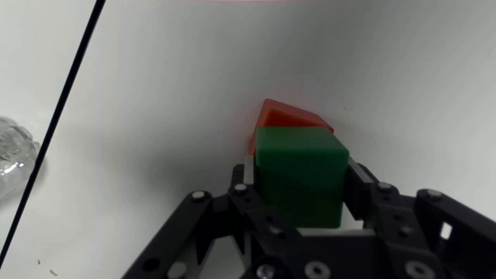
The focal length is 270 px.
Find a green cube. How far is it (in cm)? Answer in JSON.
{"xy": [302, 143], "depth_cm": 15.2}
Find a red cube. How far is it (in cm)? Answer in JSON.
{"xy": [286, 115], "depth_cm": 19.5}
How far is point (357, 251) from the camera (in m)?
0.085
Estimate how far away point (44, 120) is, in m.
0.243
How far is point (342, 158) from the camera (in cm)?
14.4
